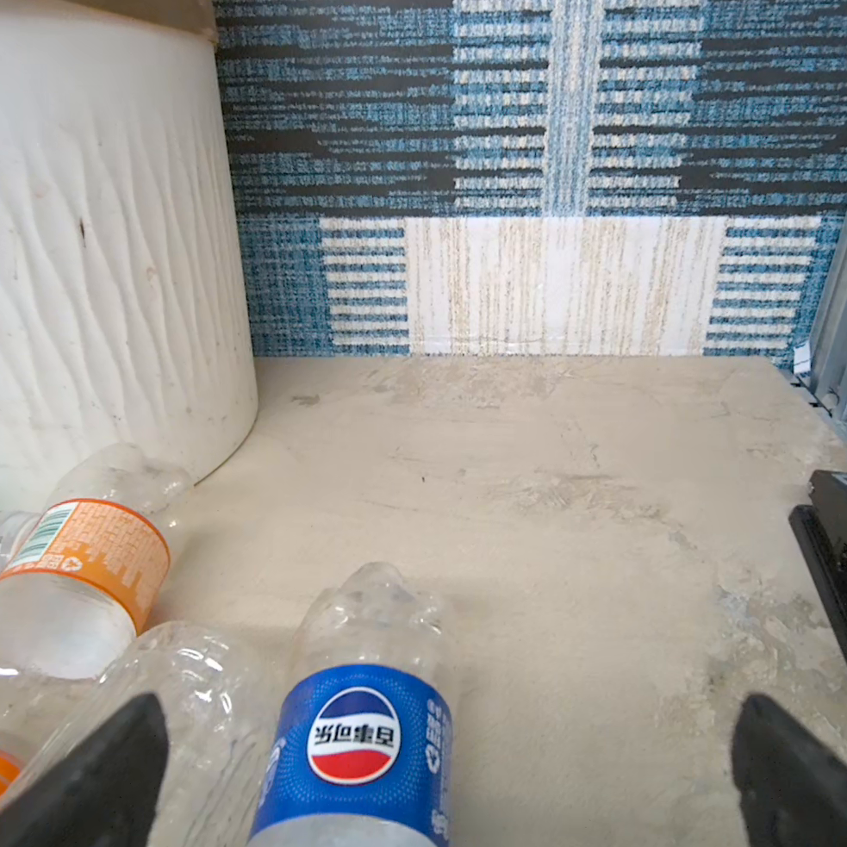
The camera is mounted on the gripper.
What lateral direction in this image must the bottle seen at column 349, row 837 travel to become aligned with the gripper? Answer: Right
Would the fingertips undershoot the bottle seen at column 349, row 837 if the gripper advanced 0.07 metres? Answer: Nope
